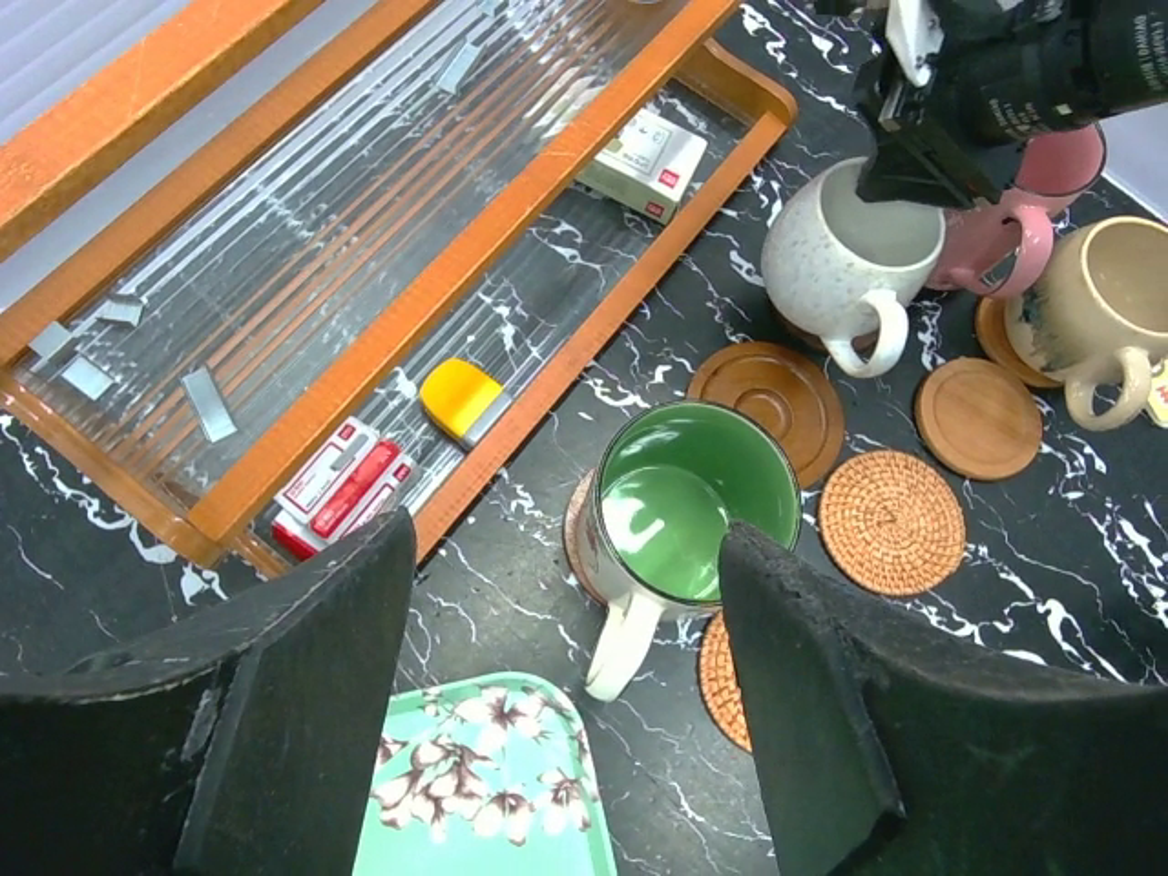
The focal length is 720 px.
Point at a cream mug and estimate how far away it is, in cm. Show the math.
Pixel: (849, 260)
Opposite edges: (779, 214), (909, 302)
Size in pixels = sqrt((909 - 779)^2 + (302 - 214)^2) = 157 px
Physical size: about 9.0 cm
Depth = focal length * physical size / size in pixels = 720 * 9.0 / 157 = 41.3 cm
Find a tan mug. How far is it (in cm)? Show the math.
Pixel: (1088, 327)
Opposite edges: (1086, 227), (1086, 427)
Size in pixels = 427 - 227 = 200 px
Physical size: about 12.6 cm
Depth = focal length * physical size / size in pixels = 720 * 12.6 / 200 = 45.4 cm
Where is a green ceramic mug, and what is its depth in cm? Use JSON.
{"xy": [690, 466], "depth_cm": 43.1}
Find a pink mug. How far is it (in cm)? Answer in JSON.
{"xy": [1061, 168], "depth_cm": 42.6}
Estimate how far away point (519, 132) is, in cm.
36.8
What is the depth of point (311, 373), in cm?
31.9
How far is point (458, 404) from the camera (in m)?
0.450
